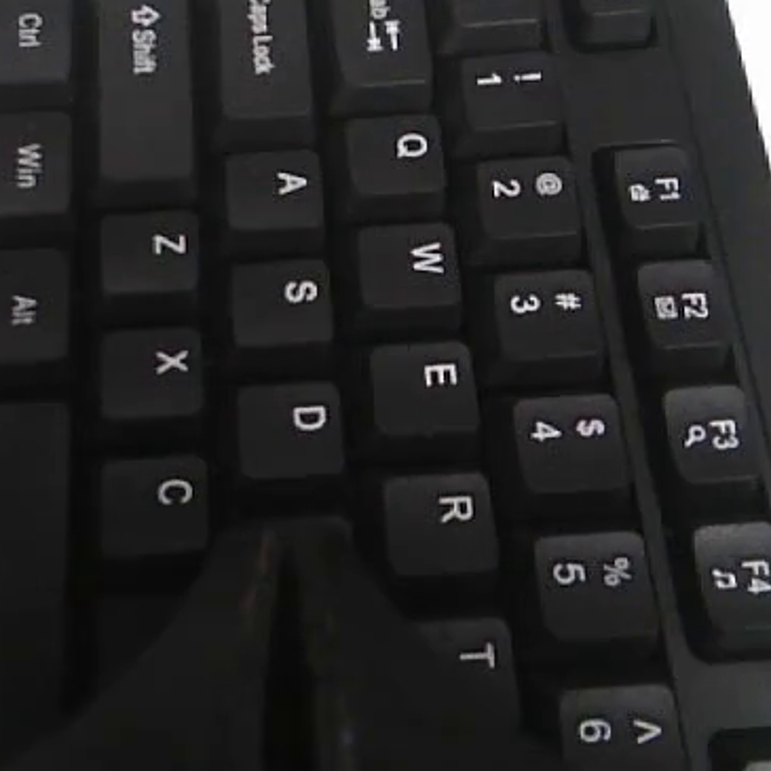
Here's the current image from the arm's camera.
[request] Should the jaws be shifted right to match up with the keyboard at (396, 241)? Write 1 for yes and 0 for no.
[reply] 1
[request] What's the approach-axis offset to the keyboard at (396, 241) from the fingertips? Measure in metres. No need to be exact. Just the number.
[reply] 0.05
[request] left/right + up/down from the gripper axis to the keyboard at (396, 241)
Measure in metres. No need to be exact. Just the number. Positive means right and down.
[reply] 0.02, -0.04
